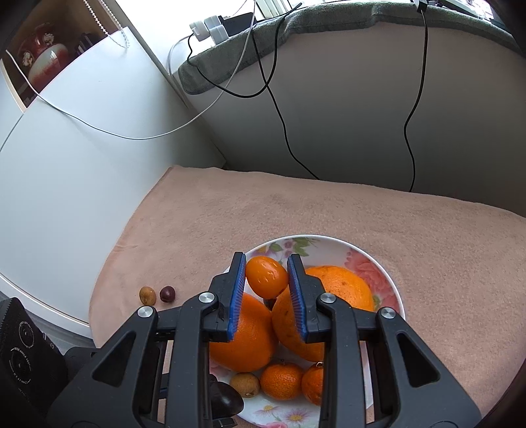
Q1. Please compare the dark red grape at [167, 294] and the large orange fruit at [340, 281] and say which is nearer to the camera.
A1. the large orange fruit

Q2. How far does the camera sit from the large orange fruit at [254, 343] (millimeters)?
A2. 117 mm

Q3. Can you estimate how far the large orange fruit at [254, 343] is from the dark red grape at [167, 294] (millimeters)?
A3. 168 mm

